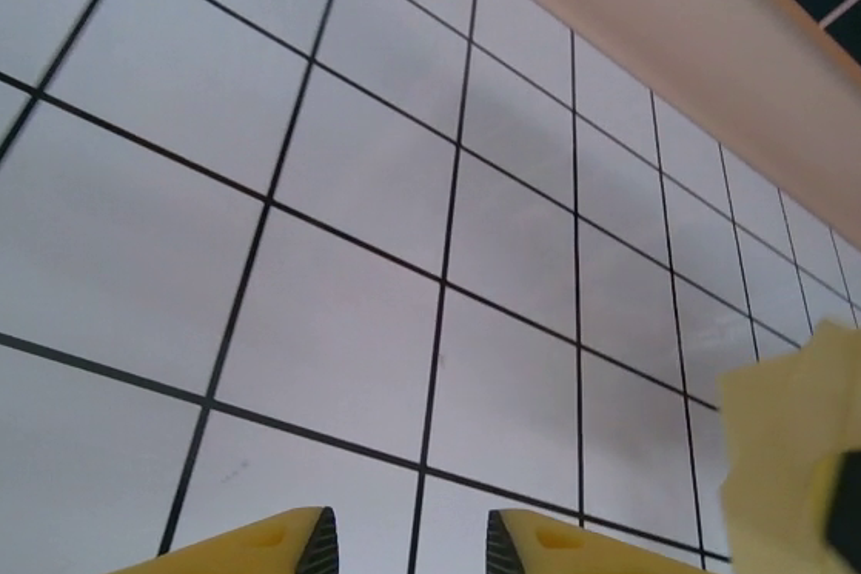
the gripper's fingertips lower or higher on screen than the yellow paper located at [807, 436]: lower
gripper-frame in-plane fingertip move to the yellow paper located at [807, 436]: right: 0.153 m, down: 0.072 m
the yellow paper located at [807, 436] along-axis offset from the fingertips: 0.118 m
